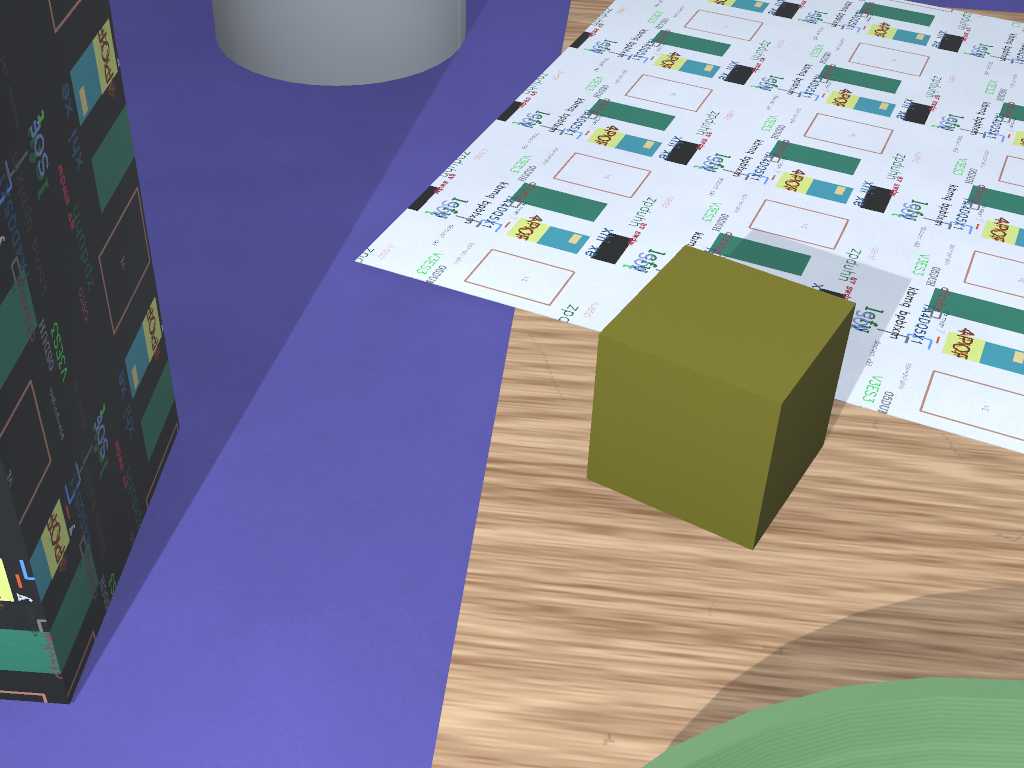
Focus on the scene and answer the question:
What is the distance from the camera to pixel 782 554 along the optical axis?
0.789ft

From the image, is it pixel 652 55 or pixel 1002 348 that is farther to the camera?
pixel 652 55

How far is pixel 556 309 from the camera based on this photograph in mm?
296

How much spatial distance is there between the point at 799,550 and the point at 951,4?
0.264 metres

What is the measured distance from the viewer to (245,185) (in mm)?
336

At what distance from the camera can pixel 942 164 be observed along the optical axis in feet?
1.153

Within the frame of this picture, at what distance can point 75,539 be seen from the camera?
0.686 ft

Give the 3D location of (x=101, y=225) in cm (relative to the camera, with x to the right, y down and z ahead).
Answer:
(-6.4, -2.5, 21.2)

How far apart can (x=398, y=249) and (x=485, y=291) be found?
0.026 m

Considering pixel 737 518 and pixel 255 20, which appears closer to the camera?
pixel 737 518

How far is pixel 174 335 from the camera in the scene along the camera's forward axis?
0.288 m

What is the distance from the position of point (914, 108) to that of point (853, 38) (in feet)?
0.150

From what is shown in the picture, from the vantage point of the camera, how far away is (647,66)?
39.1 centimetres

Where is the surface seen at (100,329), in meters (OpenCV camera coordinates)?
(-0.065, -0.009, 0.214)

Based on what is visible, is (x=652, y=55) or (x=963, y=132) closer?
(x=963, y=132)

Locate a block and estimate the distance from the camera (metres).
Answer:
[716,392], 0.226 metres

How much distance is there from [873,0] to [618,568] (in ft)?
0.881

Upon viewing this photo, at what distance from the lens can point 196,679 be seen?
0.712 feet
